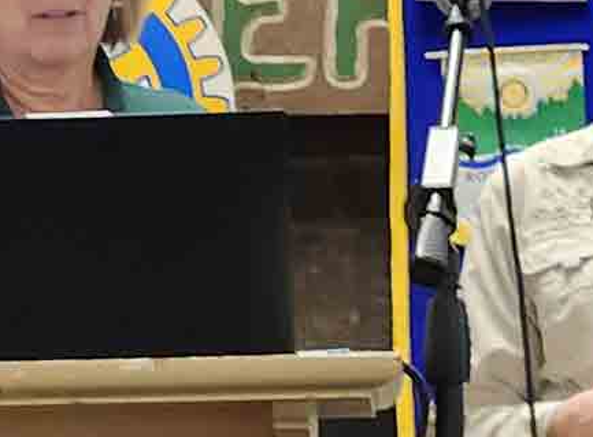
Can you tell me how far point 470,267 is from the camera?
218 cm

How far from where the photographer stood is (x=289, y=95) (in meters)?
3.67

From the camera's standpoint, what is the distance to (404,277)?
3252 mm

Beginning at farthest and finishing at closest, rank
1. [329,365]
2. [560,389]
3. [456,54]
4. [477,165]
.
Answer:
1. [477,165]
2. [560,389]
3. [456,54]
4. [329,365]

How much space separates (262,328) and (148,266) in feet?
0.31

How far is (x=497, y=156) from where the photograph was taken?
328cm

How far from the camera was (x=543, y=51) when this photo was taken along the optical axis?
328 centimetres

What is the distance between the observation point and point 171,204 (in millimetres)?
1496

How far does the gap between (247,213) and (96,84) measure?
72 centimetres

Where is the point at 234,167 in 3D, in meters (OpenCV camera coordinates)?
(-0.05, -0.04, 1.50)

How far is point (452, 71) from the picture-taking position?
1.66 m

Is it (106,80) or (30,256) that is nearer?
(30,256)

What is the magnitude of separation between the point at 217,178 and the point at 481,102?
182 centimetres

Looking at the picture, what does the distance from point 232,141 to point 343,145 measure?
2.30 meters

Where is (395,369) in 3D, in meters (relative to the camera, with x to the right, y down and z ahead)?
(0.07, 0.11, 1.43)

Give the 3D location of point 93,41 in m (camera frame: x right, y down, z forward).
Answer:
(-0.21, -0.18, 2.10)

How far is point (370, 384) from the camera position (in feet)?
4.65

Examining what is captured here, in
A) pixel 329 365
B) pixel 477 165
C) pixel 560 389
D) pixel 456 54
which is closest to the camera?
pixel 329 365

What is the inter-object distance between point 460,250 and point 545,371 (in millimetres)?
1047

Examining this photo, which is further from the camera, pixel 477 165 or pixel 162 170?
pixel 477 165

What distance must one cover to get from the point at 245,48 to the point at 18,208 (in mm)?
2191

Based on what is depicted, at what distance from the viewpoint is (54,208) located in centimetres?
150
